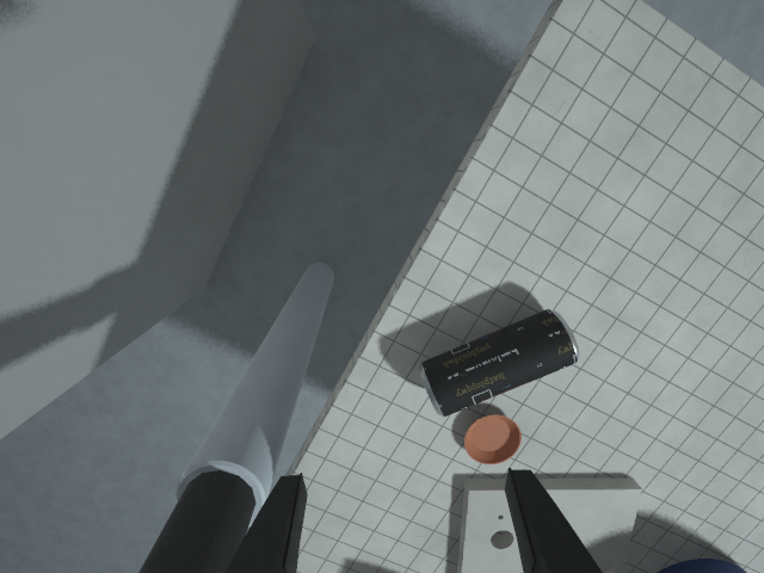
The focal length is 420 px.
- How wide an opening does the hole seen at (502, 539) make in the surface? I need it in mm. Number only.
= 25
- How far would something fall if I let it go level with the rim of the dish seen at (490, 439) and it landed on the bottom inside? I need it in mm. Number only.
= 9
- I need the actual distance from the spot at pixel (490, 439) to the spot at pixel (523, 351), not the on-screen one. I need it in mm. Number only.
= 129
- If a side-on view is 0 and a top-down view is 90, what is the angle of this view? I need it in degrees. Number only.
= 74
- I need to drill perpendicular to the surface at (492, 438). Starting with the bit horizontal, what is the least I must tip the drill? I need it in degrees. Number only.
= 90
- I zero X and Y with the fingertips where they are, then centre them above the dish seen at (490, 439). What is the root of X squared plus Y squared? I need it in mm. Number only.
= 220
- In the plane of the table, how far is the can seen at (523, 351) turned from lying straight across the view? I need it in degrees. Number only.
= 24
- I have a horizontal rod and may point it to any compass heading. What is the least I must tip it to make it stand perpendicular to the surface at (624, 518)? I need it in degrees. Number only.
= 90
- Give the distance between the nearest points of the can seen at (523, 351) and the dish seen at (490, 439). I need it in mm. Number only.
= 34
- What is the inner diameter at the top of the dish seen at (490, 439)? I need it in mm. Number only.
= 55
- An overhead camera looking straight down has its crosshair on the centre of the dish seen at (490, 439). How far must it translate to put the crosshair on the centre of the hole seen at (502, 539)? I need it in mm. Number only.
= 123
